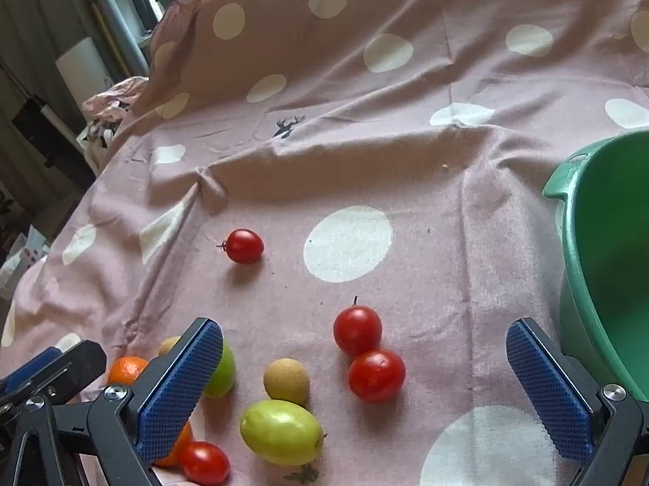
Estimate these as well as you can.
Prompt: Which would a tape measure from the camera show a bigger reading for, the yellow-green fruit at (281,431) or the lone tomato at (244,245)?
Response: the lone tomato

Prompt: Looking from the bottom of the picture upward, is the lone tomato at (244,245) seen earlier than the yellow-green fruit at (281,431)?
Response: no

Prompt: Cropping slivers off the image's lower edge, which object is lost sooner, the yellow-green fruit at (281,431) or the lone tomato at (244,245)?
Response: the yellow-green fruit

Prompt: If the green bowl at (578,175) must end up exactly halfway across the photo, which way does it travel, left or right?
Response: left

